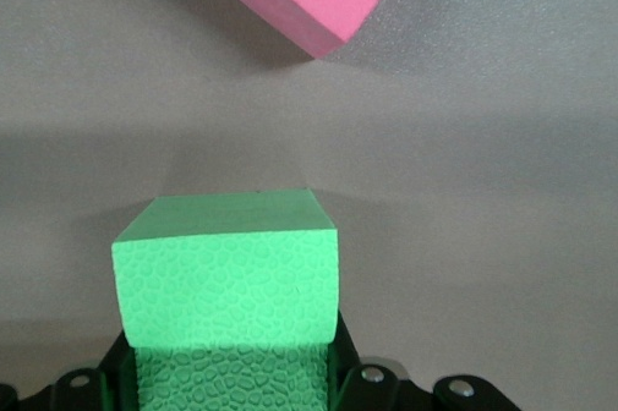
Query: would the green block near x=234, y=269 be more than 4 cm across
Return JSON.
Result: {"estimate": true}
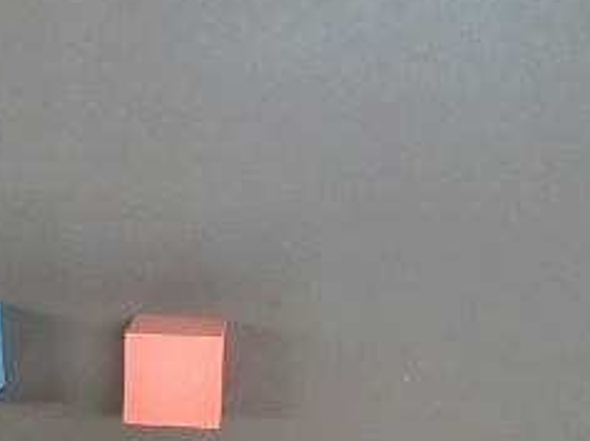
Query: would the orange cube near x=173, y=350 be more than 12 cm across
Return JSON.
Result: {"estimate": false}
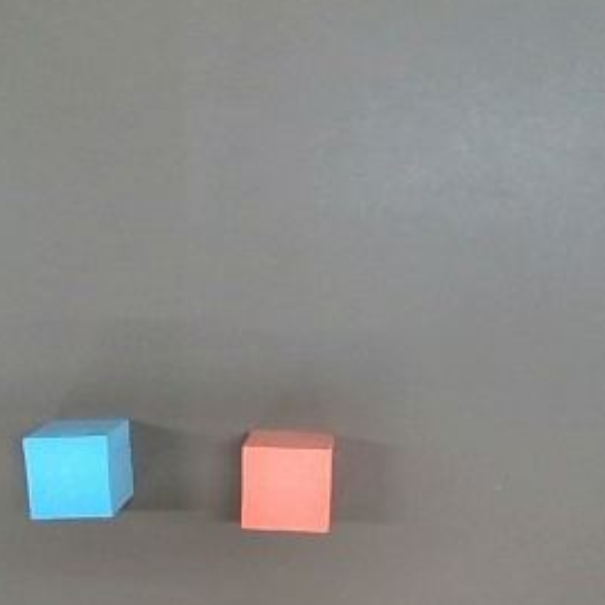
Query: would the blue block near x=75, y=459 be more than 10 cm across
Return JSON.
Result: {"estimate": false}
